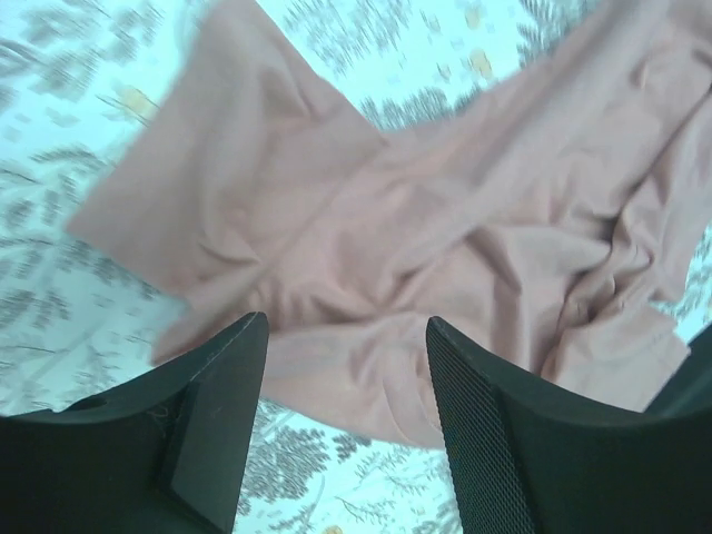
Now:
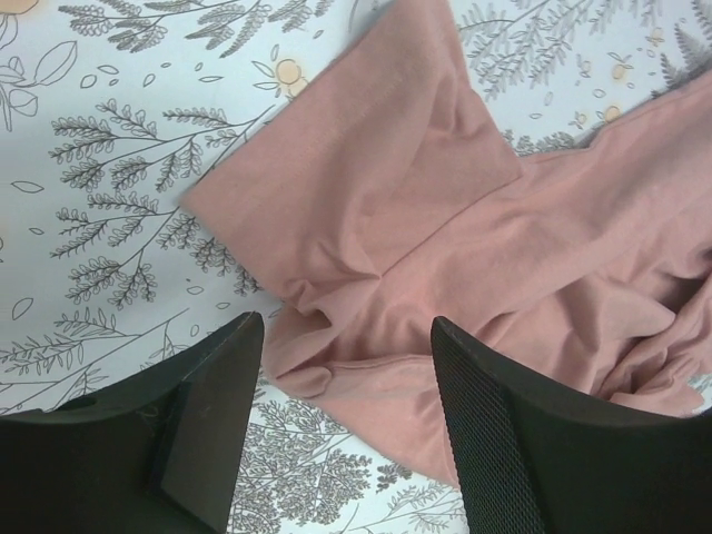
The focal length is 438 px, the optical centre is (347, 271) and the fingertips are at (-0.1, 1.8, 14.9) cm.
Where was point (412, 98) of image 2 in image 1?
[238, 99]
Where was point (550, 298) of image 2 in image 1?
[460, 251]
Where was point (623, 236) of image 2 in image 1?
[507, 184]
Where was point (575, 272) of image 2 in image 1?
[463, 223]
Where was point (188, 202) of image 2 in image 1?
[76, 228]
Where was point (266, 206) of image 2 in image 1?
[145, 219]
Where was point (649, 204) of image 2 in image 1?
[524, 149]
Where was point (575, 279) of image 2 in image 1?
[468, 230]
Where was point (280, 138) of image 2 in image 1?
[143, 157]
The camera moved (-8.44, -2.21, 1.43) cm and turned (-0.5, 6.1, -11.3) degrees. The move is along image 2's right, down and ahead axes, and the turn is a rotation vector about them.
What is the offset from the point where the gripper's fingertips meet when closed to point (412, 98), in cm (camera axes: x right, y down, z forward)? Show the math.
Match in image 1: (238, 99)
Lens distortion: small
With the camera's turn undone = (238, 99) rotated by (0.5, -6.1, 11.3) degrees = (225, 66)
Parallax in x = 225 - 412 = -187 px
Pixels from centre = 225 - 347 = -122 px
Depth = (focal length * move right - pixels from centre * move ahead) / parallax = (438 * (-8.44) - (-122) * 1.43) / (-187) = (-3696.72 - (-174.46)) / (-187) = -3522.26 / (-187) = 18.8 cm
Right of the camera = (x - centre x) * depth / focal length = (412 - 347) * 18.8 / 438 = 2.8 cm
Down from the camera = (y - centre y) * depth / focal length = (98 - 271) * 18.8 / 438 = -7.4 cm
Offset = (right, down, depth) - fingertips = (2.8, -7.4, 18.8) - (-0.1, 1.8, 14.9) = (2.9, -9.2, 3.9) cm
If I closed now, would that point be between the fingertips? no
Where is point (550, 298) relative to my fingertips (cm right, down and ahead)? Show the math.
Match in image 1: (460, 251)
Lens distortion: small
With the camera's turn undone = (460, 251) rotated by (0.5, -6.1, 11.3) degrees = (414, 265)
Parallax in x = 414 - 550 = -136 px
Pixels from centre = 414 - 347 = 67 px
Depth = (focal length * move right - pixels from centre * move ahead) / parallax = (438 * (-8.44) - 67 * 1.43) / (-136) = (-3696.72 - 95.81) / (-136) = -3792.53 / (-136) = 27.9 cm
Right of the camera = (x - centre x) * depth / focal length = (550 - 347) * 27.9 / 438 = 12.9 cm
Down from the camera = (y - centre y) * depth / focal length = (298 - 271) * 27.9 / 438 = 1.7 cm
Offset = (right, down, depth) - fingertips = (12.9, 1.7, 27.9) - (-0.1, 1.8, 14.9) = (13.0, -0.1, 13.0) cm
If I closed now, would that point be between the fingertips? no
